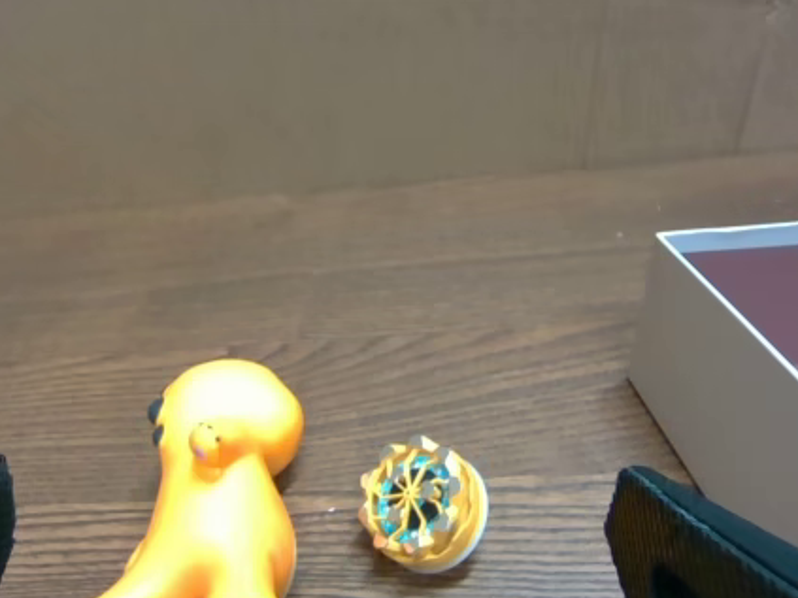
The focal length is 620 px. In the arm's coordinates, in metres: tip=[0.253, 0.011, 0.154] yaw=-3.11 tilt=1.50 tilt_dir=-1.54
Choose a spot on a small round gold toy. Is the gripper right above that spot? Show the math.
Small round gold toy: at (423, 512)
Where the gripper would land: below the picture
Gap right in the picture ~ 0.032 m
Gap up in the picture ~ 0.098 m
Picture right, in the arm's axes = (cos(yaw), sin(yaw)) = (cos(-3.11), sin(-3.11)) = (-1.000, -0.032)
Picture up, in the arm's axes = (-sin(yaw), cos(yaw)) = (0.032, -1.000)
Move = gap right * picture right + gap up * picture up = 0.032 * (-1.000, -0.032) + 0.098 * (0.032, -1.000) = (-0.029, -0.099) m
Target = tip + move = (0.253, 0.011) + (-0.029, -0.099) = (0.224, -0.088) m
Distance to move = sqrt((-0.029)**2 + (-0.099)**2) = 0.103 m
Lined up (within 0.02 m)? 0.103 >= 0.02, so no
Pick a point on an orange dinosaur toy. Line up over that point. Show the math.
Orange dinosaur toy: at (214, 557)
Where the gripper would land: below the picture
Gap right in the picture ~ -0.042 m
Gap up in the picture ~ 0.061 m
Picture right, in the arm's axes = (cos(yaw), sin(yaw)) = (cos(-3.11), sin(-3.11)) = (-1.000, -0.032)
Picture up, in the arm's axes = (-sin(yaw), cos(yaw)) = (0.032, -1.000)
Move = gap right * picture right + gap up * picture up = -0.042 * (-1.000, -0.032) + 0.061 * (0.032, -1.000) = (0.044, -0.060) m
Target = tip + move = (0.253, 0.011) + (0.044, -0.060) = (0.297, -0.049) m
Distance to move = sqrt(0.044**2 + (-0.060)**2) = 0.074 m
Lined up before moving (within 0.02 m)? 0.074 >= 0.02, so no
